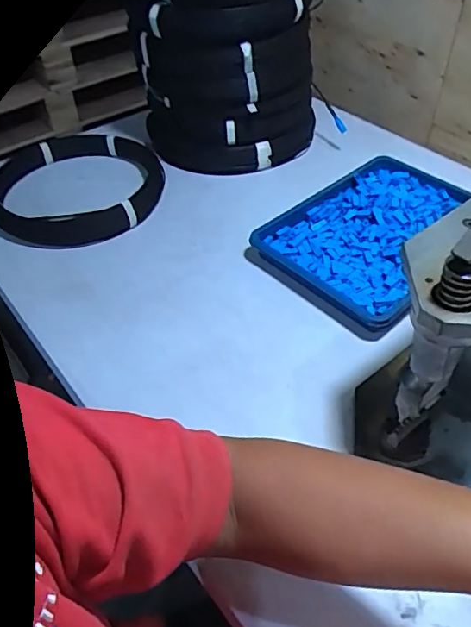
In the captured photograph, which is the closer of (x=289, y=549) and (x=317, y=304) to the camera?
(x=289, y=549)

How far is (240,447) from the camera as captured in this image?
389 millimetres

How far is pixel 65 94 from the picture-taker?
4.722ft

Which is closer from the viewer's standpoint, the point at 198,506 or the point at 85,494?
the point at 85,494

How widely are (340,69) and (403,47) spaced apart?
0.144m

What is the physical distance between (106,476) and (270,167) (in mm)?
708

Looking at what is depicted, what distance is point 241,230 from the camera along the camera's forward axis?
0.793m

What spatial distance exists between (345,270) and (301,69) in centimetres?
33.4

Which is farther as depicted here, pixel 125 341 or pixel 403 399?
pixel 125 341

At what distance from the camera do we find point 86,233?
2.527ft

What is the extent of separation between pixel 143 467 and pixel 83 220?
0.524 meters

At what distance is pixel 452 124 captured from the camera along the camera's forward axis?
3.337 ft

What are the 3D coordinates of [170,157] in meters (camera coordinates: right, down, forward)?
(-0.116, -0.277, 0.940)

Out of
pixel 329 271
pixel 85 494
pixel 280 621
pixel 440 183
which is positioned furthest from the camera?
pixel 440 183

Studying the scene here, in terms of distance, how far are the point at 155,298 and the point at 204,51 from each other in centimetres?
39.1

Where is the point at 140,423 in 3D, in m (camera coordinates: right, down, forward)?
(-0.065, 0.075, 0.363)

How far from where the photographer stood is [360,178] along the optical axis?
32.93 inches

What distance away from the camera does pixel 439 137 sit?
41.76 inches

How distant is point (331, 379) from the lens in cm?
61.6

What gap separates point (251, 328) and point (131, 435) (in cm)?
35.3

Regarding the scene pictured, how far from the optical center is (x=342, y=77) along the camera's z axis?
3.626ft

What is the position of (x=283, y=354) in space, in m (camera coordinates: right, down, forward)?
(0.058, 0.050, 0.641)

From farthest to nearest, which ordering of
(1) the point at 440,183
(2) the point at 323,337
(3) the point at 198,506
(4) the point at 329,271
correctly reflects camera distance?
1. (1) the point at 440,183
2. (4) the point at 329,271
3. (2) the point at 323,337
4. (3) the point at 198,506
